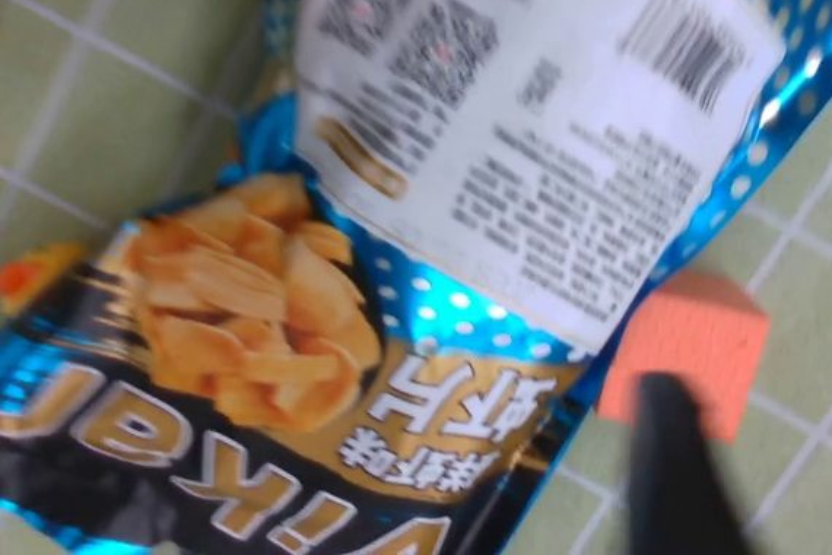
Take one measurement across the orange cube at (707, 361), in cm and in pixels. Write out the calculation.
Real size ~ 3.3 cm
Edges: (623, 334), (754, 376)
Size in the image = sqrt((754 - 623)**2 + (376 - 334)**2) = 138 px
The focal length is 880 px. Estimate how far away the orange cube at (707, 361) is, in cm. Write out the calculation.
Depth = focal length * real size / size in the image = 880 * 3.3 / 138 = 21.0 cm
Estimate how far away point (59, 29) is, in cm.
23.1
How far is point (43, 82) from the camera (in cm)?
23.4
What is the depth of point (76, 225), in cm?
24.2
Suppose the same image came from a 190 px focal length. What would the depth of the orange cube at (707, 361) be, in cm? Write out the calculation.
Depth = focal length * real size / size in the image = 190 * 3.3 / 138 = 4.5 cm
